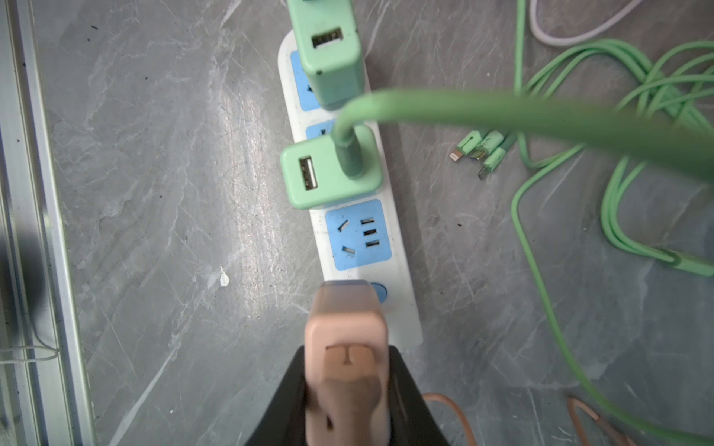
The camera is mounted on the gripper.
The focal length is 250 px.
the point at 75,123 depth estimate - 189 millimeters
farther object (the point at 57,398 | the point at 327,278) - The point at 57,398
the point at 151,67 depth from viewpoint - 183 millimeters
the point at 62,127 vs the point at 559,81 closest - The point at 559,81
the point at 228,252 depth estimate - 183 millimeters
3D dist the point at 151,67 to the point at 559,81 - 281 millimeters
